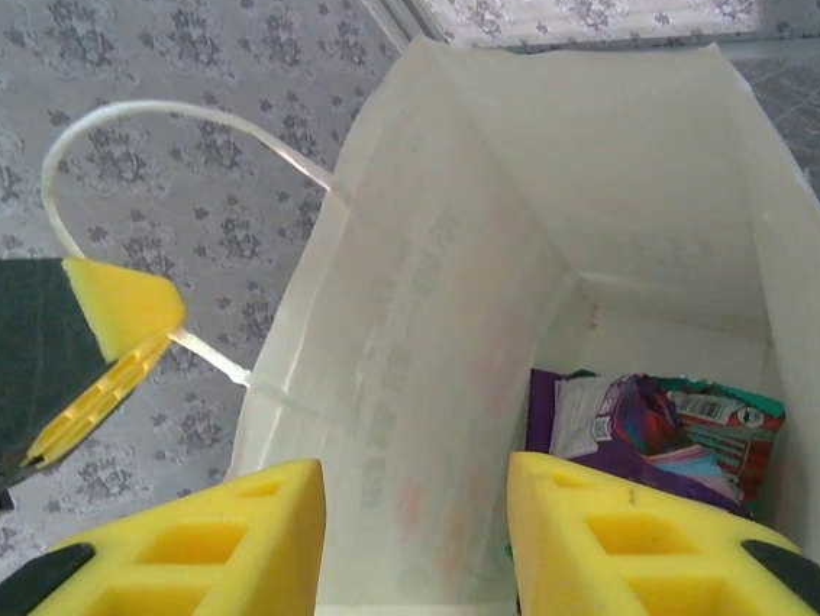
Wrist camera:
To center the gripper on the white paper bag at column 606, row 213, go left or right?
right
